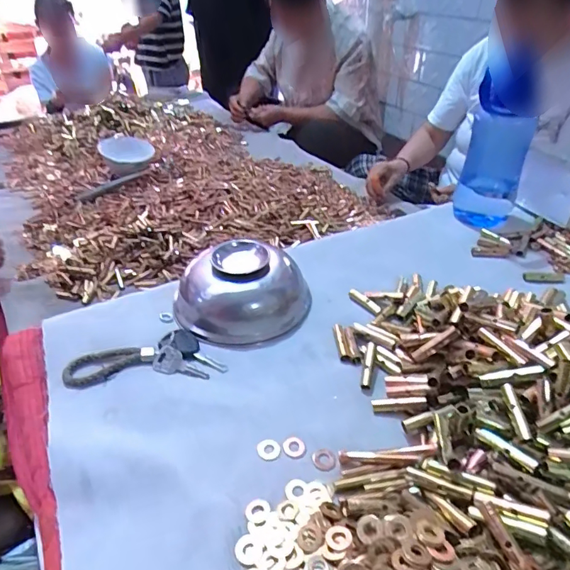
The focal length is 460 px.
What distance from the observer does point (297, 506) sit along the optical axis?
31.0 centimetres

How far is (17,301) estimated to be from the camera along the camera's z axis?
0.867 m

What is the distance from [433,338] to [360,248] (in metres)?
0.204

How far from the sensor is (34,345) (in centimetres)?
43.2

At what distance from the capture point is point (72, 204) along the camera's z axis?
1.049m

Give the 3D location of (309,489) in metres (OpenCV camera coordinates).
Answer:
(0.017, 0.143, 0.321)

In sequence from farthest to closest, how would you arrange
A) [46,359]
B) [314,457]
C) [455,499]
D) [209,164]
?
1. [209,164]
2. [46,359]
3. [314,457]
4. [455,499]

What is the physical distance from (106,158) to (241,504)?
105.4 cm

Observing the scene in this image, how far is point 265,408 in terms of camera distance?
37.6 cm

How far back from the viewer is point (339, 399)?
387mm

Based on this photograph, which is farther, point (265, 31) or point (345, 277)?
point (265, 31)

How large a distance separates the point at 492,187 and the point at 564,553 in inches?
19.22

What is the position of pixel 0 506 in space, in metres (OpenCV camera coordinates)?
(-0.535, 0.417, 0.863)

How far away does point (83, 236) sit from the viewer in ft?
3.156

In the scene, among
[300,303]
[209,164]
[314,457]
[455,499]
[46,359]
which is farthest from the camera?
[209,164]

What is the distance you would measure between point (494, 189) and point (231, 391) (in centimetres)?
47.4

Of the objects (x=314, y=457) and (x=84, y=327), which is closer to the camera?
(x=314, y=457)

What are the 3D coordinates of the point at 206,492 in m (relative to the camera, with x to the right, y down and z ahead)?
(-0.055, 0.144, 0.318)

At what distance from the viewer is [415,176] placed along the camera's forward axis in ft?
4.672

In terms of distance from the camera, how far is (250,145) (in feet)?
5.318

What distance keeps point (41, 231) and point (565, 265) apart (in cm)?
98.5

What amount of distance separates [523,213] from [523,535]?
1.613ft

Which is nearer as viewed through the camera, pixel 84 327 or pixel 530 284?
pixel 84 327
